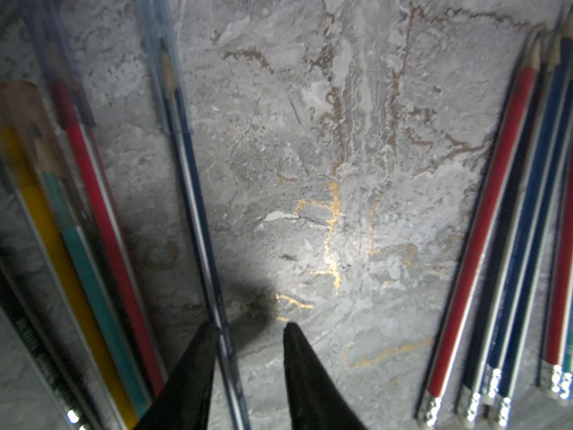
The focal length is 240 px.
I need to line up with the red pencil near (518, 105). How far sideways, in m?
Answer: That's 0.122 m right.
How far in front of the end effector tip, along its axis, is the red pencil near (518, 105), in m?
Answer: It's 0.054 m.
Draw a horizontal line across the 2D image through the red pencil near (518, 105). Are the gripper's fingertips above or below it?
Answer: The gripper's fingertips appear below the red pencil near (518, 105) in the 2D image.
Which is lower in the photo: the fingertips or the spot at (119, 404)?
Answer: In the photo, the spot at (119, 404) appears lower than the fingertips.
